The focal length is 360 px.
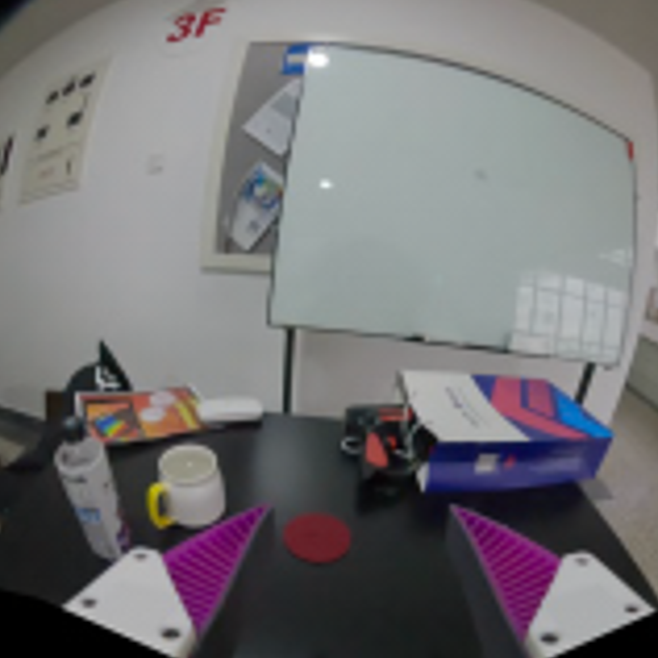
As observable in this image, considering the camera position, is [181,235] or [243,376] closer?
[181,235]

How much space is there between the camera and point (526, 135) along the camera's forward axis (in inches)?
35.23

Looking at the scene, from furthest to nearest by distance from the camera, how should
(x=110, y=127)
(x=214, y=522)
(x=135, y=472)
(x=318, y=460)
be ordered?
(x=110, y=127)
(x=318, y=460)
(x=135, y=472)
(x=214, y=522)

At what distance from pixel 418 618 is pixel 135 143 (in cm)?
175.4

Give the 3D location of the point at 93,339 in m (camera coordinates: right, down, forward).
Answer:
(-1.135, 0.011, 1.479)

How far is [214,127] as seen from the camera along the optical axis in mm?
1219

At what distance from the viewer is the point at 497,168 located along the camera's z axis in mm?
915

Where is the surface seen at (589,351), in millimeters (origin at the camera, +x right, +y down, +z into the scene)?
(860, 51, 987)

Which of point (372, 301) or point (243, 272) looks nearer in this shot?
point (372, 301)

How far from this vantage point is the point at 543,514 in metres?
0.472

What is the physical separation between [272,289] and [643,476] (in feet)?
9.835

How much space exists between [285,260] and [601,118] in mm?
1570

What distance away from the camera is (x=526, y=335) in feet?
3.223

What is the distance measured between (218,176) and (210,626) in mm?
1439

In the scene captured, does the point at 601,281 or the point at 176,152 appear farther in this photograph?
the point at 176,152

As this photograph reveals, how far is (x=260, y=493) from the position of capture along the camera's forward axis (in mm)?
502

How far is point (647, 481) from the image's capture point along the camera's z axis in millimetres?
1794

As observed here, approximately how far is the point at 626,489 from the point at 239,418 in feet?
8.790

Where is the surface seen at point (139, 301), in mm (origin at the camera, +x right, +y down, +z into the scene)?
(-827, -139, 1434)

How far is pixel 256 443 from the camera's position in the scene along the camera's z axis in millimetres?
633

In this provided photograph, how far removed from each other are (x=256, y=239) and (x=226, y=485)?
3.359 ft

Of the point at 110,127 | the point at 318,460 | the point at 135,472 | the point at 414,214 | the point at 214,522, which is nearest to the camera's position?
the point at 214,522

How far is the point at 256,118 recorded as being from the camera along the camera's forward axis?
1.213 meters
